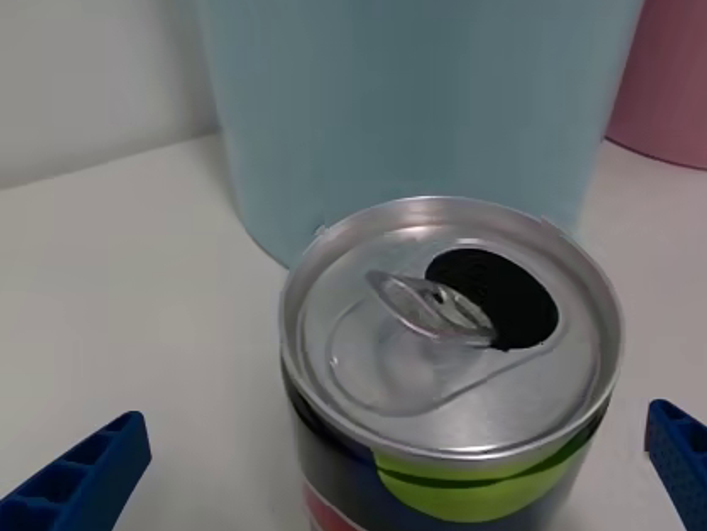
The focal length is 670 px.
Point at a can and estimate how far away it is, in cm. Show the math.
Position in the image: (440, 398)
Opposite edges: (296, 441), (589, 441)
Size in the image = 589 - 296 = 293 px
Physical size: about 4.3 cm
Distance = focal length * physical size / size in the image = 670 * 4.3 / 293 = 9.8 cm
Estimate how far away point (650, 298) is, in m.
0.246
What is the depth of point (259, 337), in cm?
22.9
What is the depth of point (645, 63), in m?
0.286
